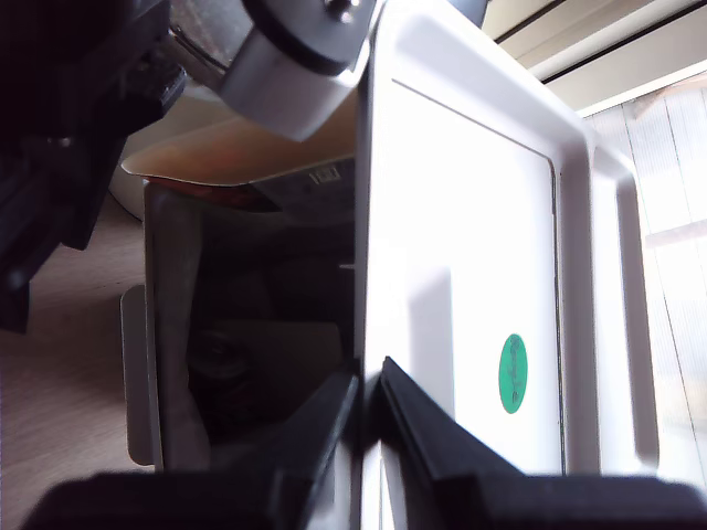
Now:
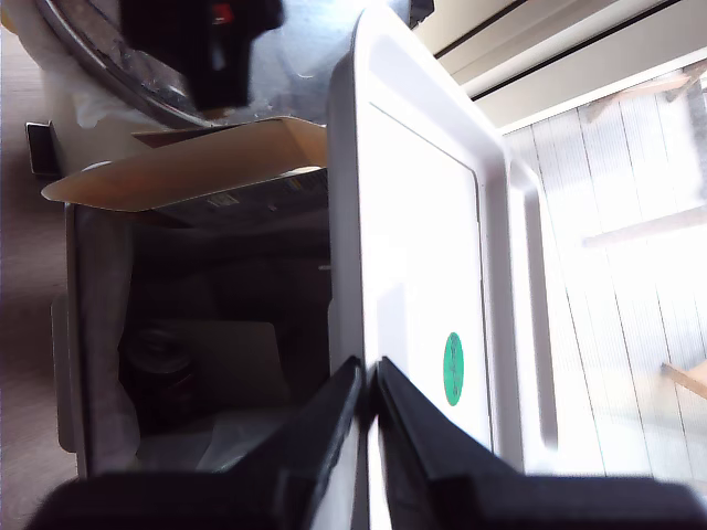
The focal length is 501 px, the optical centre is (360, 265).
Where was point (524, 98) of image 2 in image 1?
[596, 86]
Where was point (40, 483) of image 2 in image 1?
hidden
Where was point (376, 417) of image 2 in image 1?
moved
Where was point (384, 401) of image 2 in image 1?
on the gripper
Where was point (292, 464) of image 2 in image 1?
on the gripper
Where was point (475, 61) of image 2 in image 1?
[543, 47]
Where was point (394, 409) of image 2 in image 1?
on the gripper
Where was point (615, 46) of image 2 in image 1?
[705, 27]
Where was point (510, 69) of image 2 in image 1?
[584, 54]
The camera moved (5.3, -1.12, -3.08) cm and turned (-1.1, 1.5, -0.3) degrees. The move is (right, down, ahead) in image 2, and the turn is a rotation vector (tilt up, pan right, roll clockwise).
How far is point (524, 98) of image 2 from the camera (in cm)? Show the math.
Same point in image 1: (596, 86)
Lens distortion: small
Without the rotation = (596, 86) rotated by (1.1, -1.5, 0.3) degrees = (583, 78)
Disparity in x = 583 − 524 = 59 px
Pixels from centre = 583 − 360 = 223 px
Depth = (focal length × move right − pixels from centre × move ahead) / disparity = (501 × 5.3 − 223 × (-3.08)) / 59 = (2655.3 − (-686.84)) / 59 = 3342.14 / 59 = 56.6 cm
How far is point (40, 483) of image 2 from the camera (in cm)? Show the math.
Same point in image 1: hidden, so can't triangulate
Depth ≈ 84.4 cm
